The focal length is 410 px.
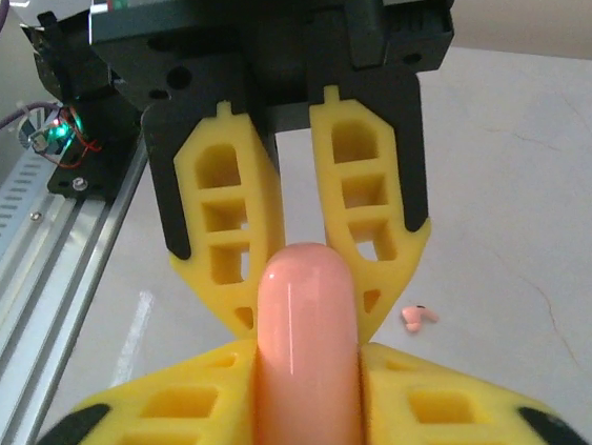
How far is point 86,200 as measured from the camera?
0.425m

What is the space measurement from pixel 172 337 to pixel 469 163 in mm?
368

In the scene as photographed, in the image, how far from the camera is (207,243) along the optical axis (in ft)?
0.333

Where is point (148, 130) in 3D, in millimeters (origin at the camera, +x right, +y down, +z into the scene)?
(-35, -22, 99)

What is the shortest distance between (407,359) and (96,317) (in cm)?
33.9

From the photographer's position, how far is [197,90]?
9.8 centimetres

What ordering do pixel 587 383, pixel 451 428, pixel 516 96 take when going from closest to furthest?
pixel 451 428 < pixel 587 383 < pixel 516 96

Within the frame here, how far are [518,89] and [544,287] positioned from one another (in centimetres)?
30.9

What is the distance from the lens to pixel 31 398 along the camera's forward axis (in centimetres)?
31.8

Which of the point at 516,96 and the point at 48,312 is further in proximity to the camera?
the point at 516,96

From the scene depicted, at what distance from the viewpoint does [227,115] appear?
3.84 inches

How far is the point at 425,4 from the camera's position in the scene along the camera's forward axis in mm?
112

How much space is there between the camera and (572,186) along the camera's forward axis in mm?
459

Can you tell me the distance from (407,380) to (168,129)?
7.5 cm

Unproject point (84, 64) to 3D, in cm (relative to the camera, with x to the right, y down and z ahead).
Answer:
(-18.9, -14.1, 36.8)

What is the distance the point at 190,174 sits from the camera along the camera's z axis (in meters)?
0.099

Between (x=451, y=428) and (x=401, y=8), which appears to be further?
(x=401, y=8)

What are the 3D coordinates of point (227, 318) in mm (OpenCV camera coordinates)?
(-17, 24, 104)

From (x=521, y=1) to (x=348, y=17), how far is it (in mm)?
687

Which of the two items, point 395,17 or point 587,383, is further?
point 587,383

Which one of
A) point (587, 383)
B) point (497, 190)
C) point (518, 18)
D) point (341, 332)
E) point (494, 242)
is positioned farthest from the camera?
point (518, 18)

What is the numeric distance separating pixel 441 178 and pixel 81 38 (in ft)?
1.242

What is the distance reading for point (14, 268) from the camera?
0.377 metres
